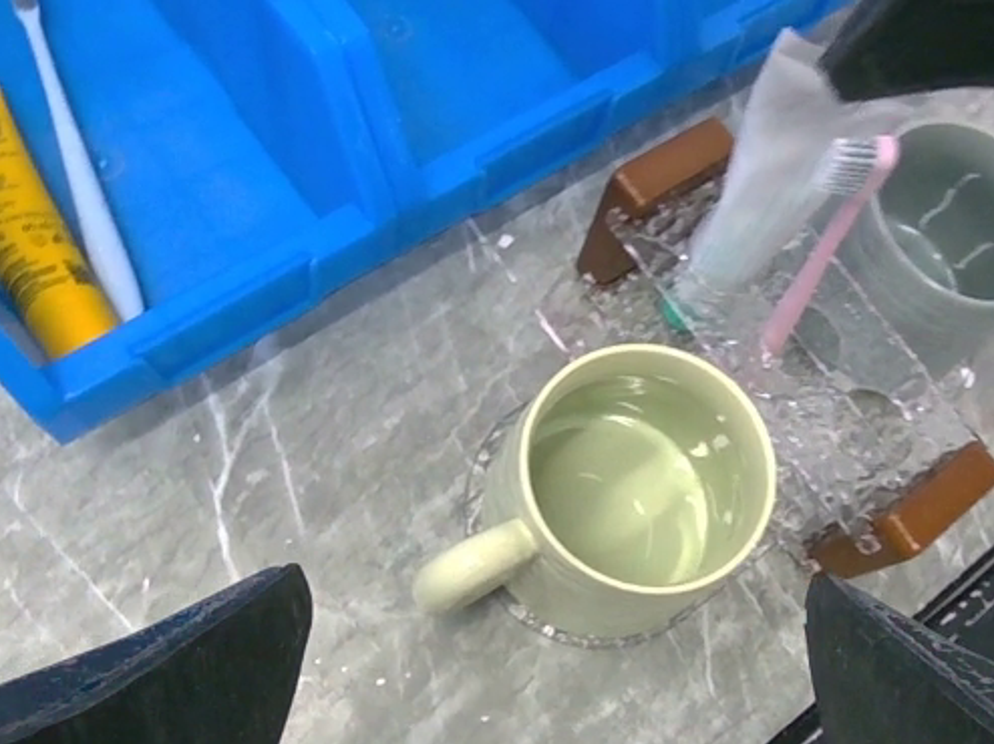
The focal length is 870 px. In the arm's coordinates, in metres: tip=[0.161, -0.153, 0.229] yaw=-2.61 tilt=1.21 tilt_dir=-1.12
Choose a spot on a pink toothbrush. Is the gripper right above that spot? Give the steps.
Pink toothbrush: at (860, 159)
Going straight down, the gripper lands at: (453, 692)
Offset right in the image ≈ 0.084 m
Offset up in the image ≈ 0.125 m
Image right, in the arm's axes = (cos(yaw), sin(yaw)) = (cos(-2.61), sin(-2.61)) = (-0.862, -0.507)
Image up, in the arm's axes = (-sin(yaw), cos(yaw)) = (0.507, -0.862)
Move = offset right · image right + offset up · image up = 0.084 · (-0.862, -0.507) + 0.125 · (0.507, -0.862) = (-0.009, -0.150) m
New position = tip + move = (0.161, -0.153) + (-0.009, -0.150) = (0.152, -0.303) m
Length of the move = √((-0.009)² + (-0.150)²) = 0.150 m
Lined up (within 0.02 m)? 0.150 ≥ 0.02, so no
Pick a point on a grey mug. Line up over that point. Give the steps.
Grey mug: at (966, 246)
Going straight down, the gripper lands at: (453, 692)
Offset right in the image ≈ 0.233 m
Offset up in the image ≈ 0.218 m
Image right, in the arm's axes = (cos(yaw), sin(yaw)) = (cos(-2.61), sin(-2.61)) = (-0.862, -0.507)
Image up, in the arm's axes = (-sin(yaw), cos(yaw)) = (0.507, -0.862)
Move = offset right · image right + offset up · image up = 0.233 · (-0.862, -0.507) + 0.218 · (0.507, -0.862) = (-0.090, -0.306) m
New position = tip + move = (0.161, -0.153) + (-0.090, -0.306) = (0.071, -0.459) m
Length of the move = √((-0.090)² + (-0.306)²) = 0.319 m
Lined up before the move (within 0.02 m)? 0.319 ≥ 0.02, so no
